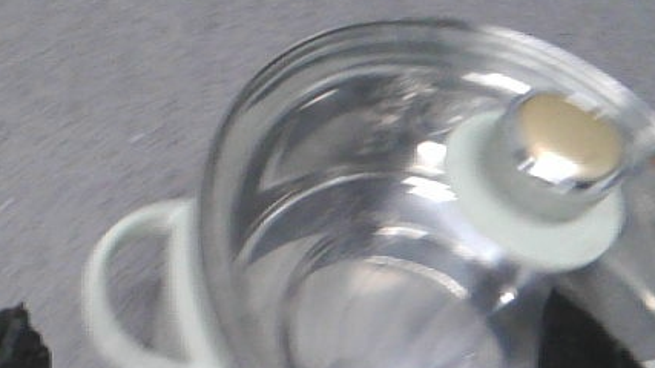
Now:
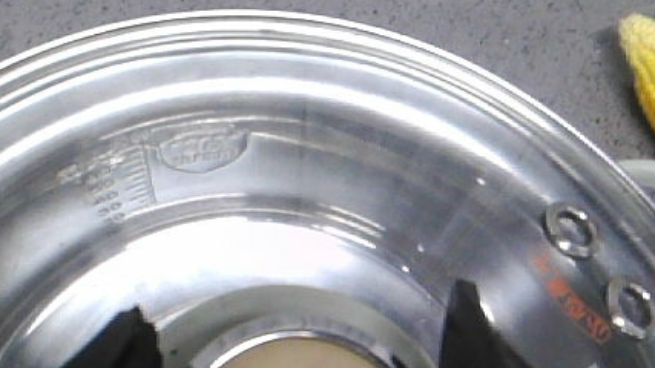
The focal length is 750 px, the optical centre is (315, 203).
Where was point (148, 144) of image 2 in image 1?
[422, 92]
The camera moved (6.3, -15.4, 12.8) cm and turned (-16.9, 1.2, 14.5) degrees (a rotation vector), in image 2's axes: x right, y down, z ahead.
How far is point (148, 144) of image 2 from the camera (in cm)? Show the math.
Same point in image 1: (422, 92)
Lens distortion: small
Corrected for the turn = (422, 92) rotated by (16.9, -1.2, -14.5) degrees = (352, -173)
Parallax in y = -173 - 144 = -317 px
Pixels from centre = -173 - 203 = -376 px
Depth = (focal length × move down - pixels from centre × move ahead) / parallax = (750 × (-15.4) - (-376) × 12.8) / (-317) = (-11550 - (-4812.8)) / (-317) = -6737.2 / (-317) = 21.3 cm
